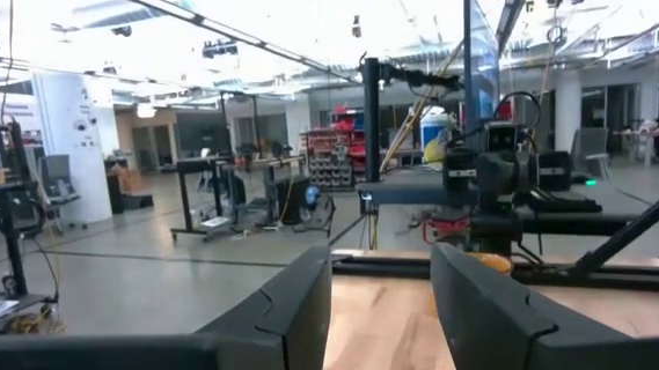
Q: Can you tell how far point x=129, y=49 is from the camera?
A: Depth: 480.4 centimeters.
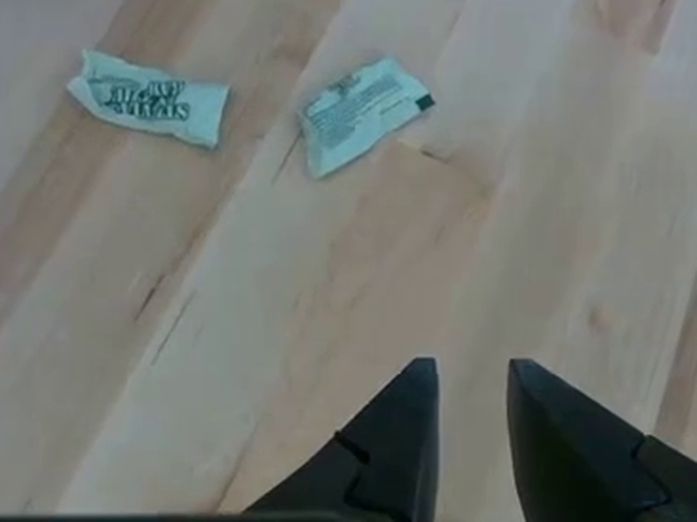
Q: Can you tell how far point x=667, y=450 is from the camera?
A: Depth: 6.7 centimeters.
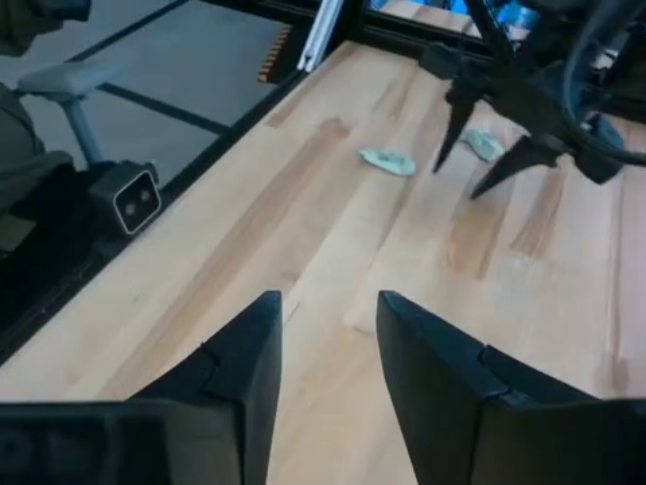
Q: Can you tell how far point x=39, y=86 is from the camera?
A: Depth: 71.0 centimeters.
